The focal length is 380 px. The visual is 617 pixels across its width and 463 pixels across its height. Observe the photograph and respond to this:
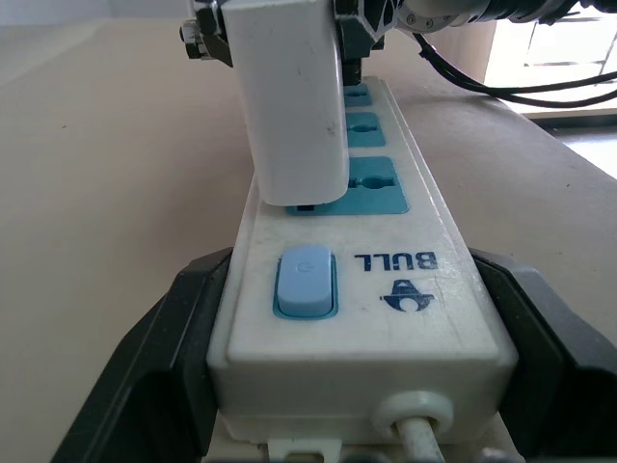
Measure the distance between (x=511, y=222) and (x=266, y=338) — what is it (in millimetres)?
124

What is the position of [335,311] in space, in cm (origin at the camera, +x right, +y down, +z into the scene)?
(0.5, 1.5, 7.4)

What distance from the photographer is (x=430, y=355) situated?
2.58 inches

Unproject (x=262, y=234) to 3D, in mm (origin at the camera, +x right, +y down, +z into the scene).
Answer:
(-11, 0, 94)

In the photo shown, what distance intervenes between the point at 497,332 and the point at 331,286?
0.03 m

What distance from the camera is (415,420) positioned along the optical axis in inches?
2.79

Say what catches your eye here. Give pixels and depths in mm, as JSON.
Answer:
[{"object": "light-blue switch", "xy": [305, 281], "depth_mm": 76}]

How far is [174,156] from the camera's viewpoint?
0.673 ft

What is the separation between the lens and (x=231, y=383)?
69 mm

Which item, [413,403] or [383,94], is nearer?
[413,403]

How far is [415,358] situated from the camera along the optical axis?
66 millimetres

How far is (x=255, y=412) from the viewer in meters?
0.07

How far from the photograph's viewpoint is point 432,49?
0.914 feet

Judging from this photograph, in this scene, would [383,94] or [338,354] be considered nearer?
[338,354]

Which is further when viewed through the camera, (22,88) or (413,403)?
(22,88)

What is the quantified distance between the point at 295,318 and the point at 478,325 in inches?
1.33

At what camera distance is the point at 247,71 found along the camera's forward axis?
7.6cm

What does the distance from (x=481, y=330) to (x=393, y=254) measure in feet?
0.08
